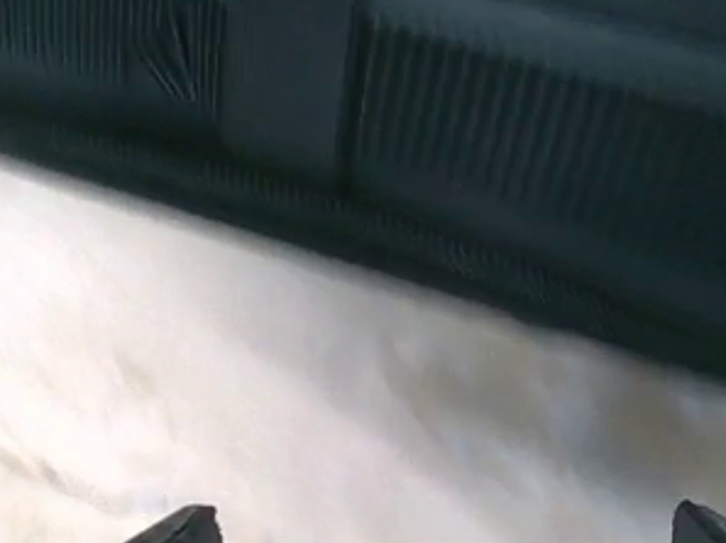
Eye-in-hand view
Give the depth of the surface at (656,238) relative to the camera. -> about 13.3 cm
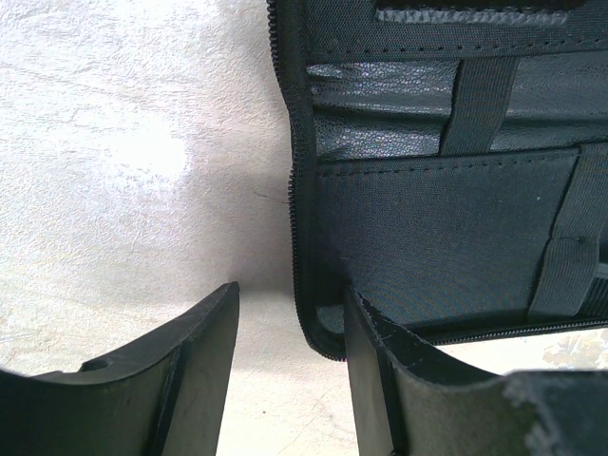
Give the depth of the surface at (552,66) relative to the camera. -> about 10.6 cm
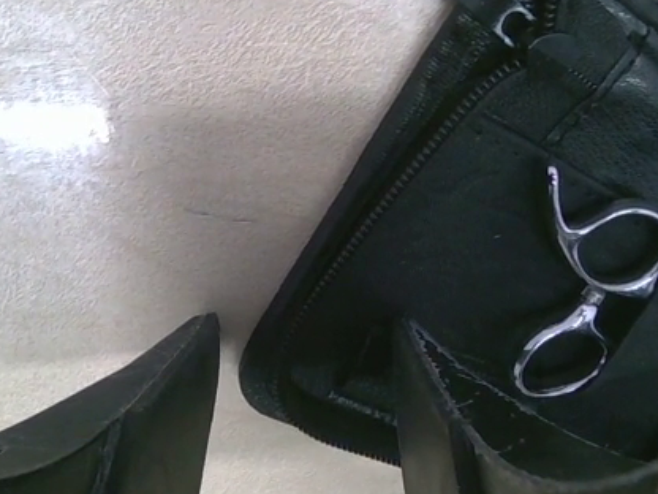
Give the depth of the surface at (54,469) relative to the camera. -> about 6.3 cm
